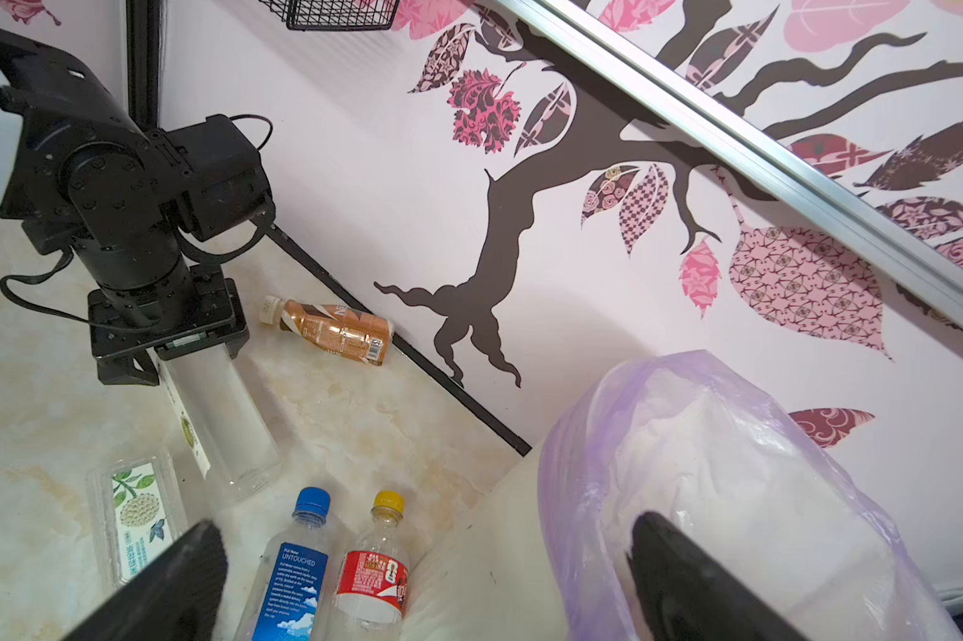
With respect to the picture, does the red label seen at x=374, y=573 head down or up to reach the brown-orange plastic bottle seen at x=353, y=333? Up.
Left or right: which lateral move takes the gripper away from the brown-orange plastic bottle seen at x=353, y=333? Right.
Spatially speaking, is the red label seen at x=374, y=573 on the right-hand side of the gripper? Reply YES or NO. NO.
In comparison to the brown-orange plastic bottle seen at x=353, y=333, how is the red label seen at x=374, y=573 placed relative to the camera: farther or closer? Closer.
